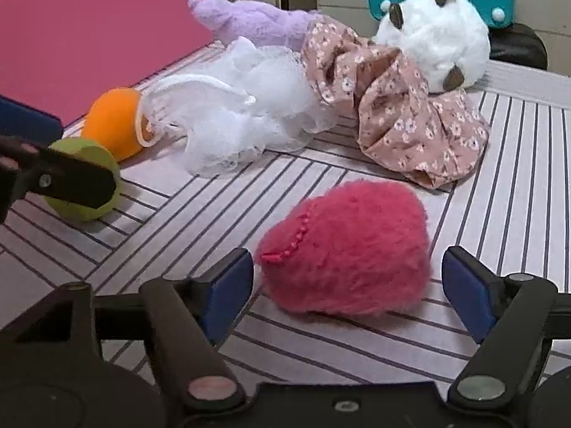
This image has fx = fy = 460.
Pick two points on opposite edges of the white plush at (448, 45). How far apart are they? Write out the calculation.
Real size ≈ 7.5 cm
Edge pixels: (401, 2), (481, 75)
Apparent size = sqrt((481 - 401)^2 + (75 - 2)^2) = 108 px
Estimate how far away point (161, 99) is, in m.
0.221
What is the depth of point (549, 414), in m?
0.047
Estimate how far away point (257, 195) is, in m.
0.218
